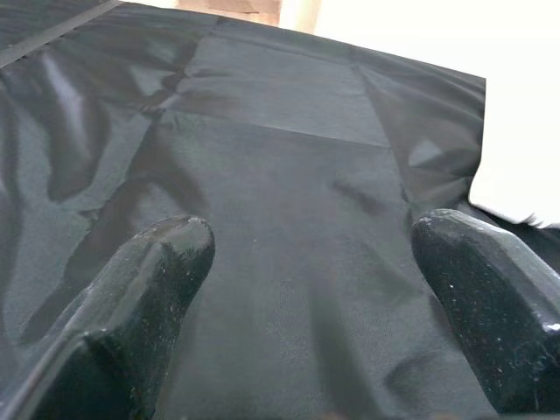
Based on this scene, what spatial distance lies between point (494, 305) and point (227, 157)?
22.7cm

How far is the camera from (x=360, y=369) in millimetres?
164

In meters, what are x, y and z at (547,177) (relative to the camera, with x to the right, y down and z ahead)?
(0.194, -0.028, 0.261)

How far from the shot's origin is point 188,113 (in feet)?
1.017

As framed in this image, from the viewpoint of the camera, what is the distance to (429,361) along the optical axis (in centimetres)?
17.1

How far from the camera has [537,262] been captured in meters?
0.066

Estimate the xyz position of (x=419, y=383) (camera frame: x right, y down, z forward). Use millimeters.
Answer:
(62, 78, 163)

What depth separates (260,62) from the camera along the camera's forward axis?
0.426m

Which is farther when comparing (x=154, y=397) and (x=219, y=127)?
(x=219, y=127)

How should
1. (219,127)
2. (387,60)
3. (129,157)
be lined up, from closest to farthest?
(129,157) → (219,127) → (387,60)

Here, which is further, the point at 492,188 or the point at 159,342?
the point at 492,188

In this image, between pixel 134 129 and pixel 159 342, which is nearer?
pixel 159 342

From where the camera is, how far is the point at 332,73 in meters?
0.446

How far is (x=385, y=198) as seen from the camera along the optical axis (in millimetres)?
266

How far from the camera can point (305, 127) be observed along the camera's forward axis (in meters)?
0.327

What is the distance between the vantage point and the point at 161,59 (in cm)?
38.6

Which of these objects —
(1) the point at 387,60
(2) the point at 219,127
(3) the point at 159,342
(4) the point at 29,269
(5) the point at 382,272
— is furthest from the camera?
(1) the point at 387,60

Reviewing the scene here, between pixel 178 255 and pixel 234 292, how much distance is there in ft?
0.360

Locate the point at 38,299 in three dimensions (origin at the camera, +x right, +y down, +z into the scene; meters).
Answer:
(-0.114, 0.040, 0.164)

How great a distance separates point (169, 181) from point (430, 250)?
7.59 inches

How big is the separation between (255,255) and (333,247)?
0.049m

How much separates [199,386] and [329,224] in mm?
125

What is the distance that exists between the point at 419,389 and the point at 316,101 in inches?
11.54
